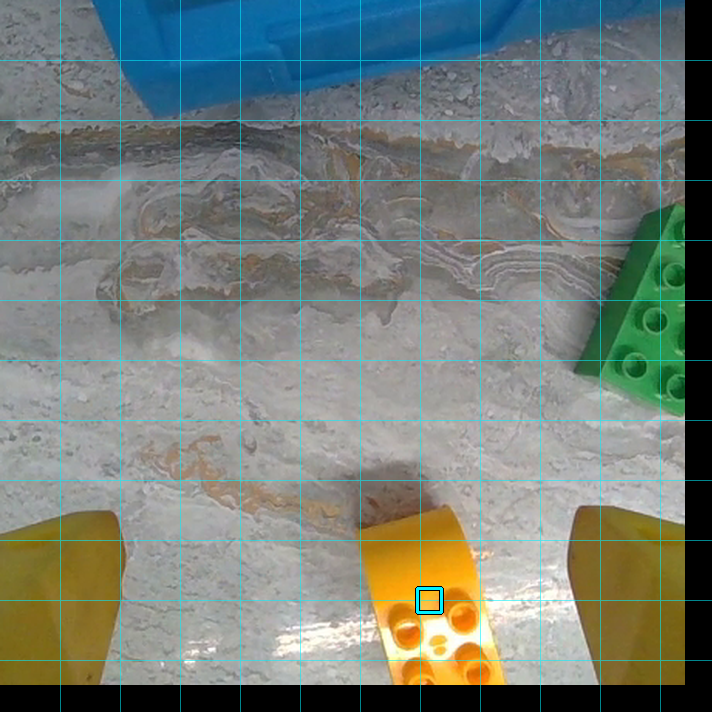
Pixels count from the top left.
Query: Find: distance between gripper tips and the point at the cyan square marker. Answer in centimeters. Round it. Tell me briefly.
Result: Straight-line range from the fingertips to the point at the cyan square marker: 9 cm.
